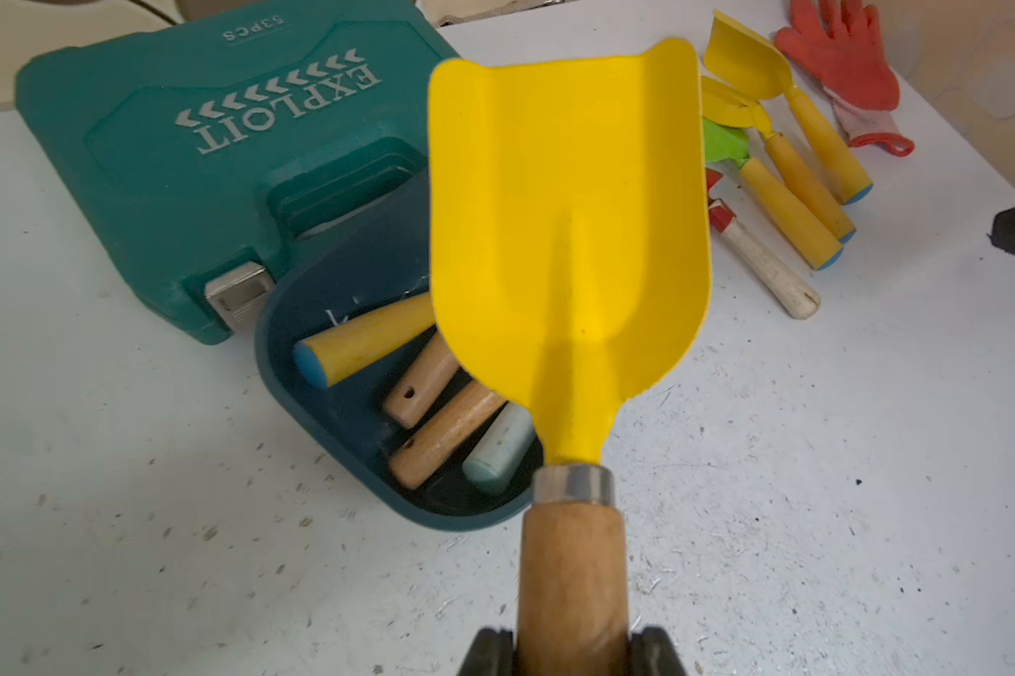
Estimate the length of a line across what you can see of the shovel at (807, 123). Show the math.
Actual size ≈ 20.0 cm
Edges: (712, 28), (870, 186)
Size in pixels = √((870 - 712)² + (186 - 28)²) = 223 px
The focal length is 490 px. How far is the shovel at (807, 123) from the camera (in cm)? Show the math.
Depth = focal length × actual size / size in pixels = 490 × 20.0 / 223 = 43.9 cm
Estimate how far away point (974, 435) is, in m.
0.367
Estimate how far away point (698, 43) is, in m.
0.514
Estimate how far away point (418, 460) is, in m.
0.265
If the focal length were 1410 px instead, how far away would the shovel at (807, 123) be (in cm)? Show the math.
Depth = focal length × actual size / size in pixels = 1410 × 20.0 / 223 = 126.5 cm
